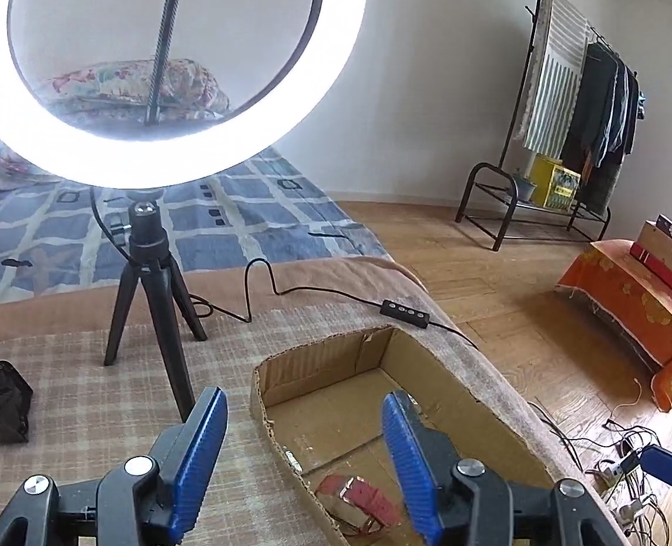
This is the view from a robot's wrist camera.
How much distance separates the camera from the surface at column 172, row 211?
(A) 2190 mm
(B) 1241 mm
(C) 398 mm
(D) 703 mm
(D) 703 mm
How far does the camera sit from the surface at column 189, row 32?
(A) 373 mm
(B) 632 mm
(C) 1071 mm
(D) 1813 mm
(C) 1071 mm
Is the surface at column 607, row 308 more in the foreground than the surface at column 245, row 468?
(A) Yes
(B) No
(B) No
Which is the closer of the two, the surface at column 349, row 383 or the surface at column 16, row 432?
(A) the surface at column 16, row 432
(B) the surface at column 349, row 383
(A) the surface at column 16, row 432
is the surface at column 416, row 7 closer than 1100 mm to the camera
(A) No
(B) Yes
(A) No
